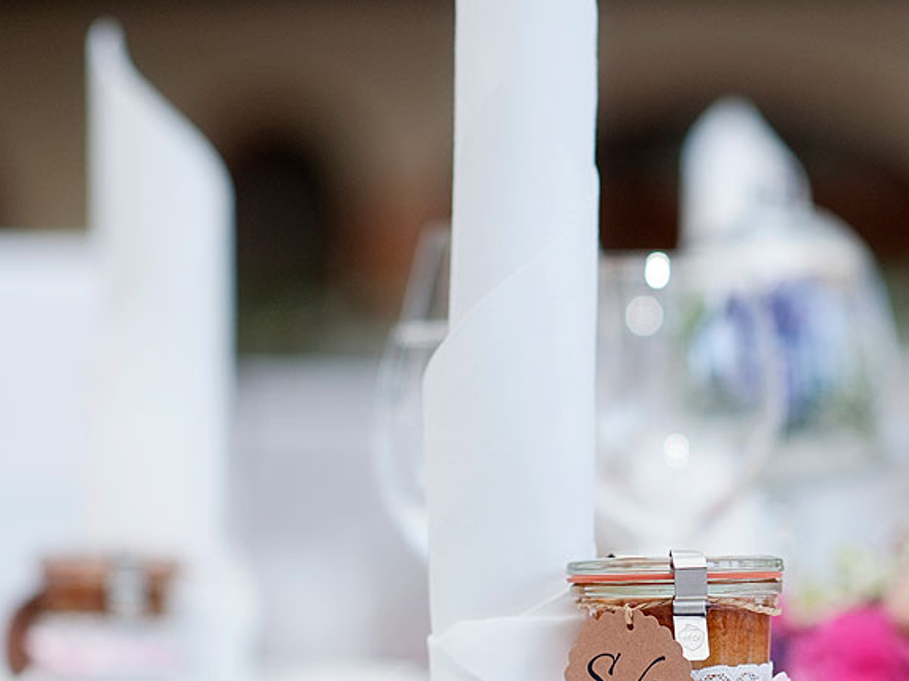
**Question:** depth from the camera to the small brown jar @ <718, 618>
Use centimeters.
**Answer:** Approximately 101.8 centimetres

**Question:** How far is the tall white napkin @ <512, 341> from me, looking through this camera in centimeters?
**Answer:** Approximately 106.6 centimetres

